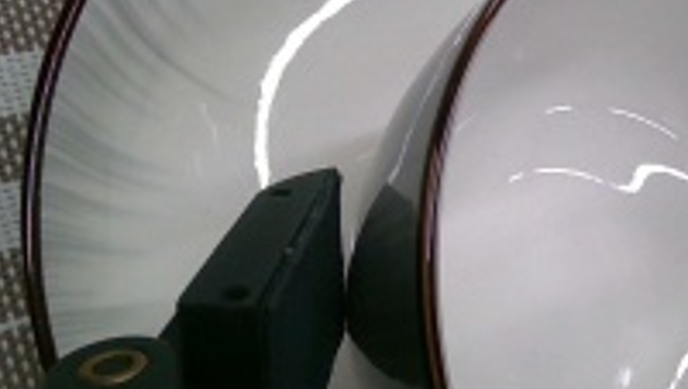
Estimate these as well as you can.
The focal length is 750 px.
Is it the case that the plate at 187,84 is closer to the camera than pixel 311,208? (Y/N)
N
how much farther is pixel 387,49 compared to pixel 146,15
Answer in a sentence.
It's 3 cm deeper.
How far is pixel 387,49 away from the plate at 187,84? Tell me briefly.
Best guess: 4 cm.
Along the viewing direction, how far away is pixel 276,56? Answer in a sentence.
Pixel 276,56 sits about 15 cm away.
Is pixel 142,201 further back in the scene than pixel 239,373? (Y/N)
Y
